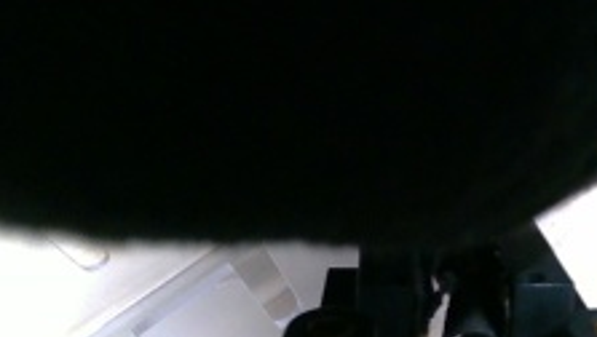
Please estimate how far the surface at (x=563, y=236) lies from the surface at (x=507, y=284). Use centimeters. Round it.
16 centimetres

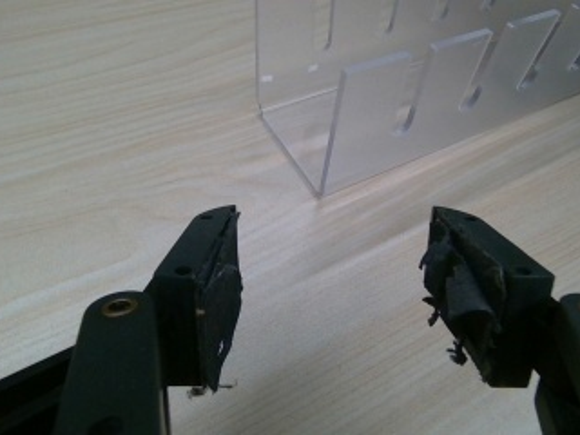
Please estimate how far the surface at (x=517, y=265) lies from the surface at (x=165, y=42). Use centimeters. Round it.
24 centimetres

